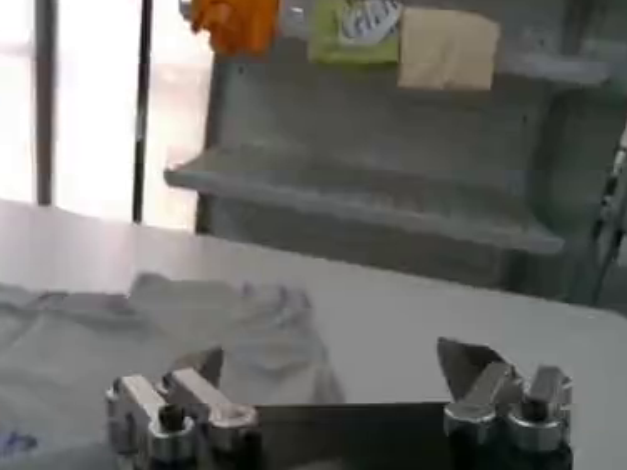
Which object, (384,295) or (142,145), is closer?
(384,295)

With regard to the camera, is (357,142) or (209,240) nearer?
(209,240)

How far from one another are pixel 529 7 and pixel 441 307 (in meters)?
1.14

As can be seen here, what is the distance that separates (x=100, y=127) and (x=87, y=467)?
1.80m

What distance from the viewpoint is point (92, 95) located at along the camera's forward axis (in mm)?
1914

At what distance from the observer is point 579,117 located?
1.39 m

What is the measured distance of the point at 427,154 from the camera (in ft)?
5.09

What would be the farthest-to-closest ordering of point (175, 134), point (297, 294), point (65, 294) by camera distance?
1. point (175, 134)
2. point (297, 294)
3. point (65, 294)

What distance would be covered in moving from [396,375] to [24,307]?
330mm

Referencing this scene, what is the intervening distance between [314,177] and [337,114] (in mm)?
262

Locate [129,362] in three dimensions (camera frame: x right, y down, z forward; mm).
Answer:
(-144, 100, 433)

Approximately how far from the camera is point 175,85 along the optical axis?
182.4 cm

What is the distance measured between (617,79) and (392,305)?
798 mm

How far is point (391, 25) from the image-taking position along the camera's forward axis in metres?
1.13

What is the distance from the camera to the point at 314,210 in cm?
124.6

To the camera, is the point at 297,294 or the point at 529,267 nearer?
the point at 297,294

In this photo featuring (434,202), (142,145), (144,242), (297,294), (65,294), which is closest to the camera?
(65,294)

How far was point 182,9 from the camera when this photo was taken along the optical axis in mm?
1227

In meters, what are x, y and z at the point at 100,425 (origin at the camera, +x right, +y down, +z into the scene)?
(-0.139, 0.125, 0.360)

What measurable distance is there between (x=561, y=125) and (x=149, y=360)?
1.31 m

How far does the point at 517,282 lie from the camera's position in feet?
4.98

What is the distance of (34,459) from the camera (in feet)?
1.06

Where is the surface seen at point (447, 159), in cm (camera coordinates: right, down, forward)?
(37.7, -21.2, 154.7)
